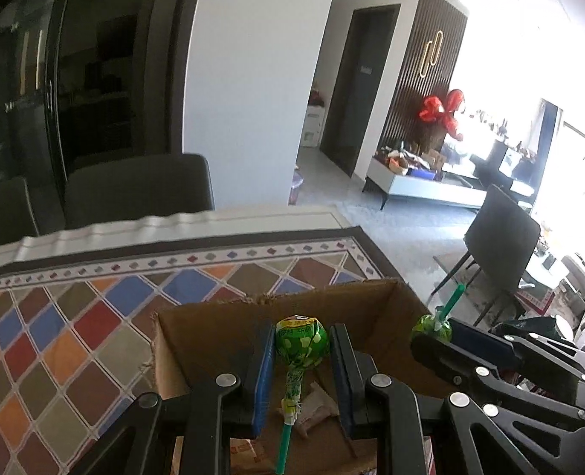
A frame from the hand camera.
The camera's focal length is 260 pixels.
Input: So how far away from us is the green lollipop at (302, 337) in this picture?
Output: Close to 10.4 cm.
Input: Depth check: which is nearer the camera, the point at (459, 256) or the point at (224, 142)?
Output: The point at (224, 142), by the look of it.
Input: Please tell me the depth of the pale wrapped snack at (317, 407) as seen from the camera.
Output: 23.8 cm from the camera.
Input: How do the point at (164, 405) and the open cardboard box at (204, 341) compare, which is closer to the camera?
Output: the point at (164, 405)
